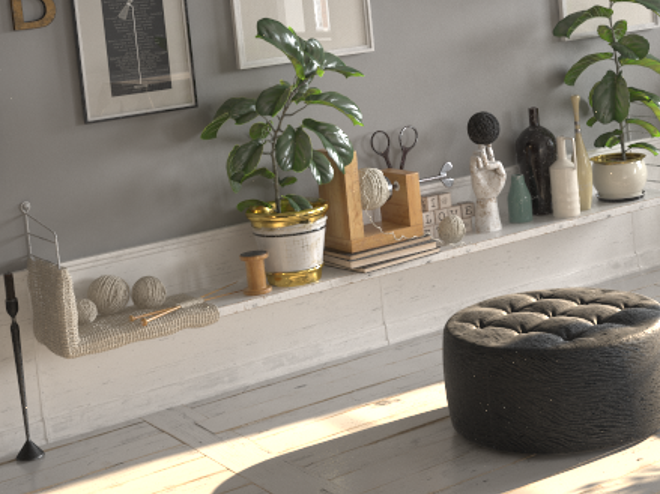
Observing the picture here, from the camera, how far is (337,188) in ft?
16.2

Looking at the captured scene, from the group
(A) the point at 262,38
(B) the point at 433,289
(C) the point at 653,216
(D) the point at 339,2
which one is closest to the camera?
(A) the point at 262,38

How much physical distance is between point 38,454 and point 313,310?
1.16 metres

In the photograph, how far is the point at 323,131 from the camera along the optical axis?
4763 millimetres

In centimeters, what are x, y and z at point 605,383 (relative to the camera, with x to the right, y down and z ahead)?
(81, 40, 394)

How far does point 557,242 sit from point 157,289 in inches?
76.3

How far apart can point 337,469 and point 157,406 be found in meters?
0.98

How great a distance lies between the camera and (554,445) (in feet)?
13.1

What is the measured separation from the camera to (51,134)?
4.56 m

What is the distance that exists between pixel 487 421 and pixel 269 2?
179cm

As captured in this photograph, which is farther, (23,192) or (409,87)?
(409,87)

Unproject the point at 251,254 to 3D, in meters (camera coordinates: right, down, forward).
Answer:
(-0.27, 0.02, 4.74)

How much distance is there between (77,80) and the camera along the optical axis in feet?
15.0

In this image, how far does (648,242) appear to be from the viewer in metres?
6.06

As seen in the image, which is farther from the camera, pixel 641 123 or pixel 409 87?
pixel 641 123

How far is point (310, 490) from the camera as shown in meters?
4.01

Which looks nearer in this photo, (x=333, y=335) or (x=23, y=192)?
(x=23, y=192)

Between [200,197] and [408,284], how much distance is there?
0.99m

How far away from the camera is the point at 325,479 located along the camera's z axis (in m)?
4.07

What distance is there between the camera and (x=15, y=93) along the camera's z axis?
14.7 feet

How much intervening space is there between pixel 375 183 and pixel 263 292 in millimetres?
579

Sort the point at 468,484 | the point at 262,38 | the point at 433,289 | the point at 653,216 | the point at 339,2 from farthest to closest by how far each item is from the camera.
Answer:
the point at 653,216 > the point at 433,289 > the point at 339,2 > the point at 262,38 > the point at 468,484

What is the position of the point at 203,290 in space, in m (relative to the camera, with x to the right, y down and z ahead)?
(-0.45, 0.15, 4.90)
